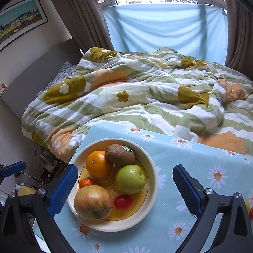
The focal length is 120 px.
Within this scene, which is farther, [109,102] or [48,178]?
[48,178]

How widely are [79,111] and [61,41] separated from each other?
1117 millimetres

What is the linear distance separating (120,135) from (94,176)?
0.423 ft

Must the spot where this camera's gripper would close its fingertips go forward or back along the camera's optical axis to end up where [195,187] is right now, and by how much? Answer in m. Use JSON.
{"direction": "back", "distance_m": 0.057}

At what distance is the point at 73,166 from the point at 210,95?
65.8cm

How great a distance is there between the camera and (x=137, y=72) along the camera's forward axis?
2.448 feet

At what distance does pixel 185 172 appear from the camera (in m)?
0.091

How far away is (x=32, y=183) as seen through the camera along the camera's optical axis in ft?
3.053

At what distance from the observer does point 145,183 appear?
216 mm

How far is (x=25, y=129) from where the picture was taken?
72.1cm

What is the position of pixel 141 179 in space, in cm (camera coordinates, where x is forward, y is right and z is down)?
(18.9, 2.6, 9.0)

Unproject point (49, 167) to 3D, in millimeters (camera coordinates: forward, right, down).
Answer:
(1001, -806, 422)

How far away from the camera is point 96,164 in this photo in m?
0.217

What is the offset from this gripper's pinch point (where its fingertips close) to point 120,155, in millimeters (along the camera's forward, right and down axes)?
(89, -10, 9)

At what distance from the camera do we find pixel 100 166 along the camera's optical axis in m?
0.216

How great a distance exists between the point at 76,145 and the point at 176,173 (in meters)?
0.541

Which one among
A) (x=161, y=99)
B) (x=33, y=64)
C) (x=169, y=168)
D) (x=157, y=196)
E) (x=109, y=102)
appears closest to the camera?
(x=157, y=196)

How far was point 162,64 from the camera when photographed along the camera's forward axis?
773 millimetres

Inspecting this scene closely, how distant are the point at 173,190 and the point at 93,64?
98.0cm

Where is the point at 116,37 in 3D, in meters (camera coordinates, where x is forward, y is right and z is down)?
(1.151, -0.112, -1.086)

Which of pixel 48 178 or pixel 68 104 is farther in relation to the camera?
pixel 48 178

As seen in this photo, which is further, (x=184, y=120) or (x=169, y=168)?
(x=184, y=120)

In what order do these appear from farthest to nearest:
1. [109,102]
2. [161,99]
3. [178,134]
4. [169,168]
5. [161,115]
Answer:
[109,102] → [161,99] → [161,115] → [178,134] → [169,168]

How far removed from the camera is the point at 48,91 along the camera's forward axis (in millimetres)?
709

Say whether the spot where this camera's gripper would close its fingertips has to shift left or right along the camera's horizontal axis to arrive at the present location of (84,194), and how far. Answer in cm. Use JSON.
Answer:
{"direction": "left", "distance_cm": 6.7}

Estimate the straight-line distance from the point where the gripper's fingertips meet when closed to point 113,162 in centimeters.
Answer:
9.9

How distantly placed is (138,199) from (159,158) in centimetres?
9.9
